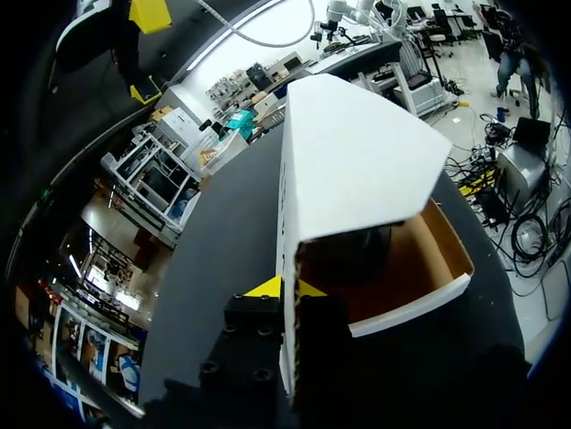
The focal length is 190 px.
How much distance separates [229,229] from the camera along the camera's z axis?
0.356 m

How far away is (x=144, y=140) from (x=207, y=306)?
3.959 m

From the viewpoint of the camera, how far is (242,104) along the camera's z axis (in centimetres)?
417.3

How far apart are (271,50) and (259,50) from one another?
0.293m

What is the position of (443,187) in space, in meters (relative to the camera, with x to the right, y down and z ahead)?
(0.156, -0.026, 0.138)

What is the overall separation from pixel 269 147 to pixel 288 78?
13.268ft

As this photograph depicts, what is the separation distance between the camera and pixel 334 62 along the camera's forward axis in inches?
40.24

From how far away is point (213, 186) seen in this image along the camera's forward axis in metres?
0.643

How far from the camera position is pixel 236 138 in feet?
4.294

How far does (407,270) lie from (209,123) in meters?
4.110

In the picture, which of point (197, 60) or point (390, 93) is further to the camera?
point (197, 60)

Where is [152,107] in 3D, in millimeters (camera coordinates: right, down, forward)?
(-3706, -2919, 3644)

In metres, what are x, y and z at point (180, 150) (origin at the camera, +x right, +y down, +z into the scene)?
(-2.338, -1.395, 3.558)

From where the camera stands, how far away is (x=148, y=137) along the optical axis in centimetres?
284.6

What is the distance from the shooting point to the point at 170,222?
2686 millimetres

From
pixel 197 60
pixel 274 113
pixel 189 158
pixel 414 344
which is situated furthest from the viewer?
pixel 197 60

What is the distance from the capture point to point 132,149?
2.510m

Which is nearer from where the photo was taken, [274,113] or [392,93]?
[274,113]

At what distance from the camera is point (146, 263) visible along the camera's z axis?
3.969m

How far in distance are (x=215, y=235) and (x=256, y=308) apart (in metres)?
0.339

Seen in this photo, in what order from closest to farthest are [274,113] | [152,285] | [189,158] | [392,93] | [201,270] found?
[201,270] → [274,113] → [392,93] → [189,158] → [152,285]

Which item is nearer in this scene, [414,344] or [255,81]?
[414,344]

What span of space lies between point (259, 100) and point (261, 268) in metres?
4.183
